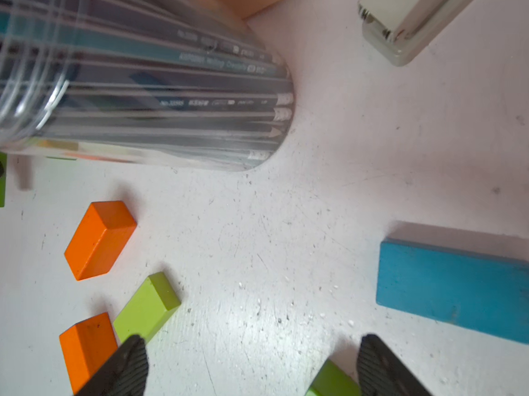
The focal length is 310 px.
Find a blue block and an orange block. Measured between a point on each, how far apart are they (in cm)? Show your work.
Blue block: at (470, 290), depth ≈ 13.5 cm
Orange block: at (106, 227), depth ≈ 24.3 cm
Offset across the image ≈ 21.2 cm
Depth offset = 24.3 - 13.5 = 10.8 cm
Total distance = √(offset across the image² + depth offset²) = √(21.2² + 10.8²) = 23.8 cm
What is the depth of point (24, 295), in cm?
35.8
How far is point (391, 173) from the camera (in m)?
0.165
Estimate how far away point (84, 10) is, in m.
0.083
